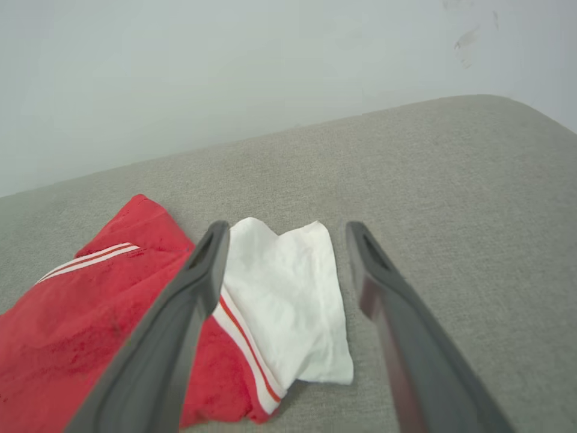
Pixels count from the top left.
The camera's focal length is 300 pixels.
range to pixel 326,406 (centimetres) = 18
pixel 12,76 observed depth (centimetres) = 56
viewer distance to pixel 170,158 (centimetres) = 47
pixel 487,50 camera distance (centimetres) = 56
pixel 525,41 depth value (centimetres) = 55
